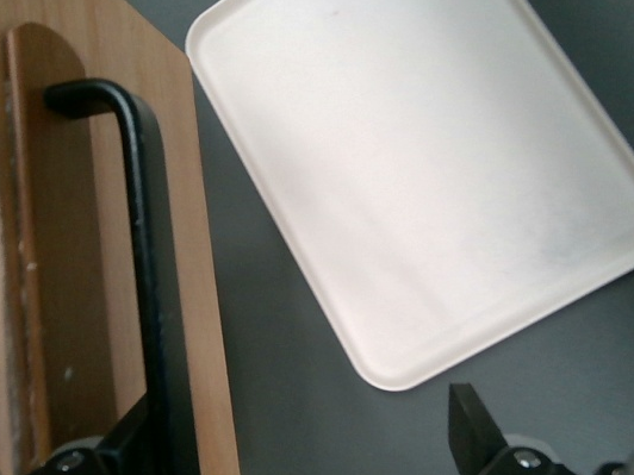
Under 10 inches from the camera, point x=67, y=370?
yes

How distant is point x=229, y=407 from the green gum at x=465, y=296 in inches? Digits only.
not visible

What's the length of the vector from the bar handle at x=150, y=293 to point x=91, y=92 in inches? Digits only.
2.7

